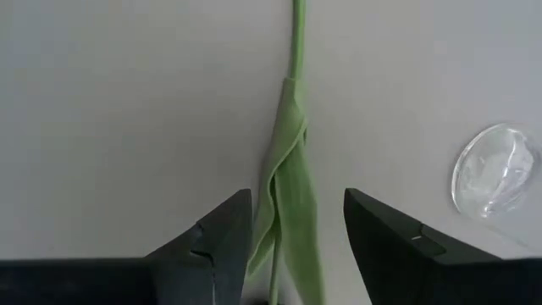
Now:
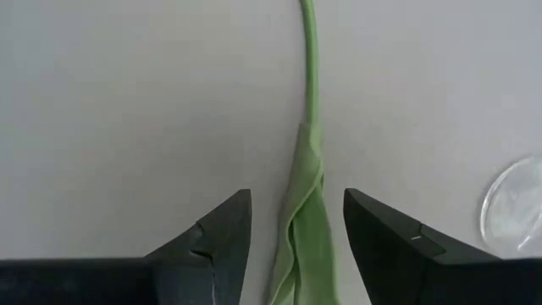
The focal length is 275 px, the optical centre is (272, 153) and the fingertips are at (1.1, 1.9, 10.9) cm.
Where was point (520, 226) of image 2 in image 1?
[486, 189]
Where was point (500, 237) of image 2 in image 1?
[468, 199]
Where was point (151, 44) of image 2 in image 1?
out of view
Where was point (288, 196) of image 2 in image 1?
[270, 150]
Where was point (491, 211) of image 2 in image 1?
[462, 174]
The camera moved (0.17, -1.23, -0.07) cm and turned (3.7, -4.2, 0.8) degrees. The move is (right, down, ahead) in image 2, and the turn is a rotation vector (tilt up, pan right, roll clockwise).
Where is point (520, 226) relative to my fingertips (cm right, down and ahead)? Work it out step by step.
In image 1: (486, 189)
Lens distortion: small
Corrected for the turn = (486, 189) rotated by (-3.7, 4.2, -0.8) degrees = (524, 207)
Disparity in y = 207 - 226 = -19 px
Pixels from centre = 207 - 153 = 54 px
Depth = (focal length * move down - pixels from centre * move ahead) / disparity = (275 * (-1.23) - 54 * (-0.07)) / (-19) = (-338.25 - (-3.78)) / (-19) = -334.47 / (-19) = 17.6 cm
Right of the camera ~ 16.1 cm
Down from the camera ~ 4.7 cm
From the fingertips = (right, down, depth) - fingertips = (16.1, 4.7, 17.6) - (1.1, 1.9, 10.9) = (15.0, 2.8, 6.7) cm
Would the fingertips close on that exact spot? no
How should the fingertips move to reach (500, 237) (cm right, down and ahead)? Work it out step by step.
In image 1: (468, 199)
Lens distortion: small
Corrected for the turn = (468, 199) rotated by (-3.7, 4.2, -0.8) degrees = (504, 218)
Disparity in y = 218 - 237 = -19 px
Pixels from centre = 218 - 153 = 65 px
Depth = (focal length * move down - pixels from centre * move ahead) / disparity = (275 * (-1.23) - 65 * (-0.07)) / (-19) = (-338.25 - (-4.55)) / (-19) = -333.7 / (-19) = 17.6 cm
Right of the camera ~ 14.8 cm
Down from the camera ~ 5.4 cm
From the fingertips = (right, down, depth) - fingertips = (14.8, 5.4, 17.6) - (1.1, 1.9, 10.9) = (13.7, 3.5, 6.7) cm
Would the fingertips close on that exact spot? no
